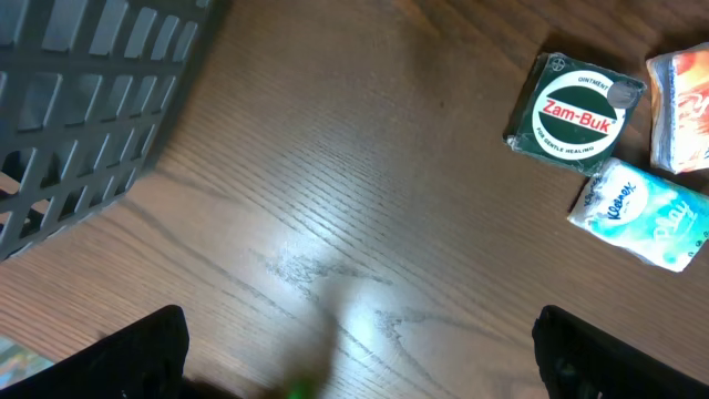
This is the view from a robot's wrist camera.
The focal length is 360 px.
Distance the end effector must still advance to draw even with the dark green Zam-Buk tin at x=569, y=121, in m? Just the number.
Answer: 0.158
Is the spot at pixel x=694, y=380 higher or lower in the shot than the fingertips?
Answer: lower
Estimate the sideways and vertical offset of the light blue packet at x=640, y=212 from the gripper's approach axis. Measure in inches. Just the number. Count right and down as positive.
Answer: [7.3, 1.5]
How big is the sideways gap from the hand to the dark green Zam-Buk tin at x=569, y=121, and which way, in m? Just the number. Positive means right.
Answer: 0.137
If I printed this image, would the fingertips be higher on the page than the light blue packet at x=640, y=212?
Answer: no
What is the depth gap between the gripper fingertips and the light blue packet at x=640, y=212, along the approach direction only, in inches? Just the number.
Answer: 5.3
